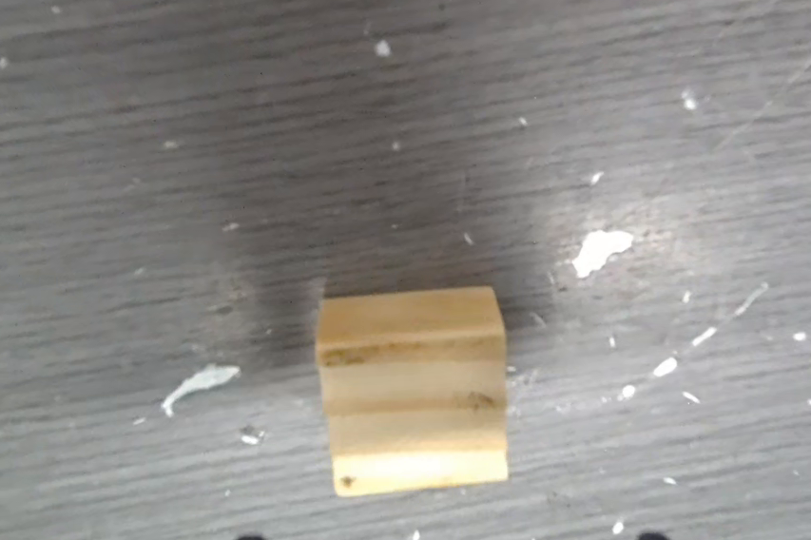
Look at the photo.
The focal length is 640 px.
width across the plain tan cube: 2.9 centimeters
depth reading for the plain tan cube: 10.1 centimeters
